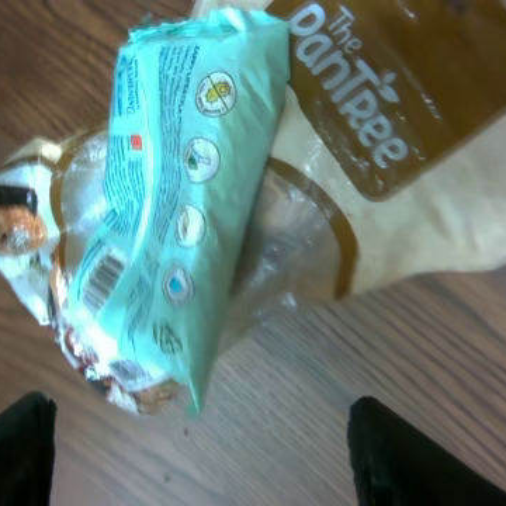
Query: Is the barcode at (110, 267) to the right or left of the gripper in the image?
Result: left
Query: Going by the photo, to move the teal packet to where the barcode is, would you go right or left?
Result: left
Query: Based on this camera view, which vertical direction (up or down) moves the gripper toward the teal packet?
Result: up
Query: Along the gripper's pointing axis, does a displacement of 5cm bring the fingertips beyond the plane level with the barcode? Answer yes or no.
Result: No
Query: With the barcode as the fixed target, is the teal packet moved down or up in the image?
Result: down
